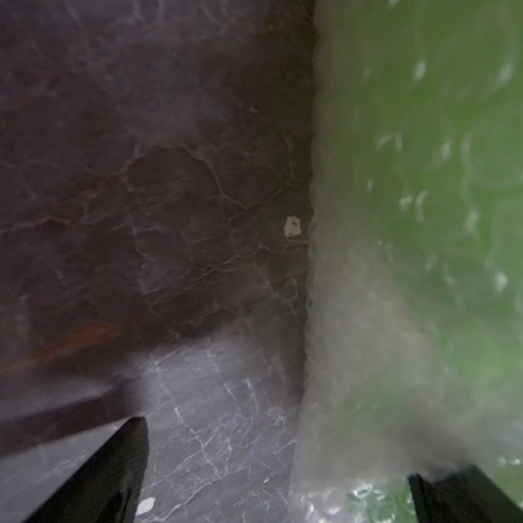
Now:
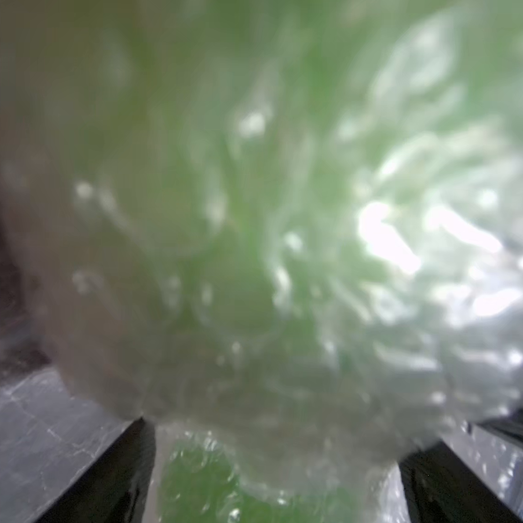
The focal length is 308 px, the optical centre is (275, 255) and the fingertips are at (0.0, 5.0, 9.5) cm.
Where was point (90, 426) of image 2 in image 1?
[209, 414]
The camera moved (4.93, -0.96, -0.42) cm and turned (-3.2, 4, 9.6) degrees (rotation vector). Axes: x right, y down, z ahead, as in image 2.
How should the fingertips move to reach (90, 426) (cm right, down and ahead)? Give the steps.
Same point in image 1: (209, 414)
Lens distortion: small
Without the rotation = (209, 414) rotated by (3.2, -4, -9.6) degrees = (214, 405)
Shift in x = 214 - 90 = 124 px
Pixels from centre = 214 - 275 = -61 px
Depth = (focal length * move right - pixels from centre * move ahead) / shift = (308 * 4.93 - (-61) * (-0.42)) / 124 = (1518.44 - 25.62) / 124 = 1492.82 / 124 = 12.0 cm
Right of the camera: about -7.2 cm
Down from the camera: about 6.3 cm
Offset = (right, down, depth) - fingertips = (-7.2, 6.3, 12.0) - (0.0, 5.0, 9.5) = (-7.2, 1.3, 2.5) cm
If I closed now, would that point be between the fingertips? no
